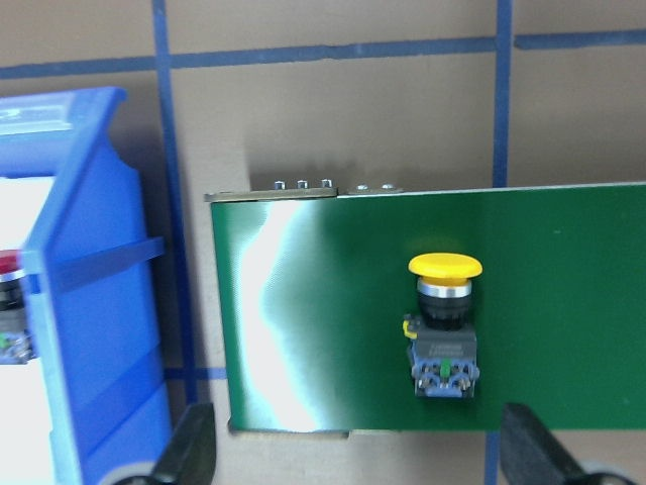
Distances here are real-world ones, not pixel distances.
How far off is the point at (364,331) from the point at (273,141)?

roughly 15.2 cm

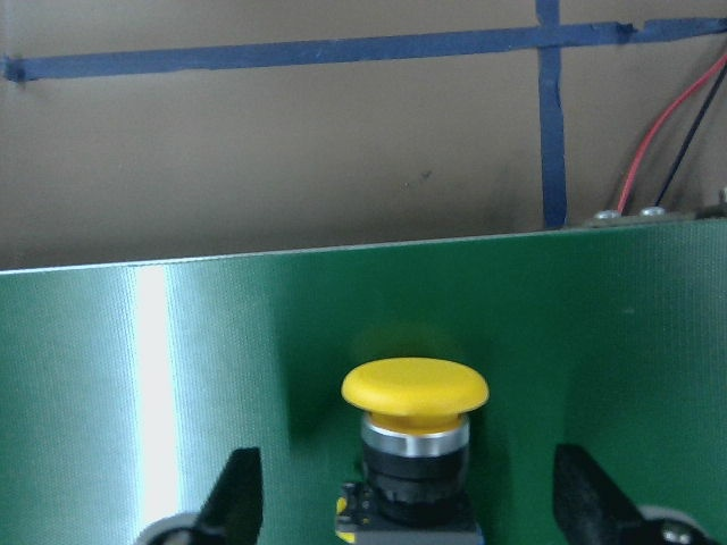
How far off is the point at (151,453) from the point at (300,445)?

roughly 4.8 cm

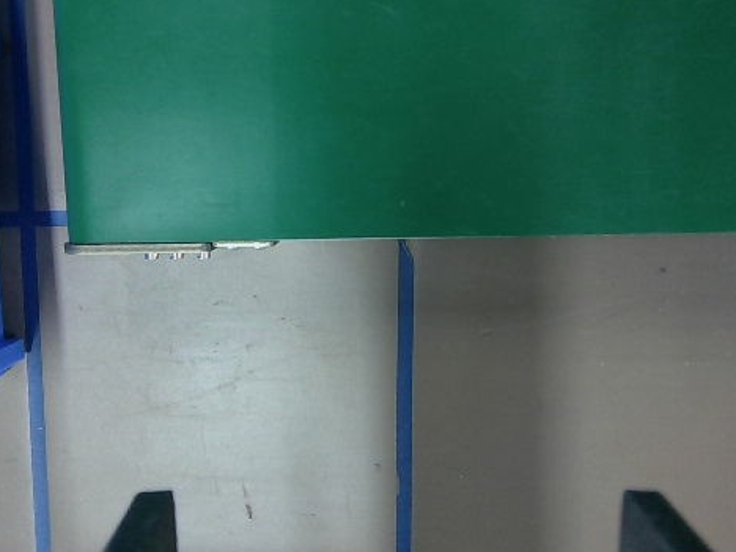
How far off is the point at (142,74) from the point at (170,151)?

roughly 4.2 cm

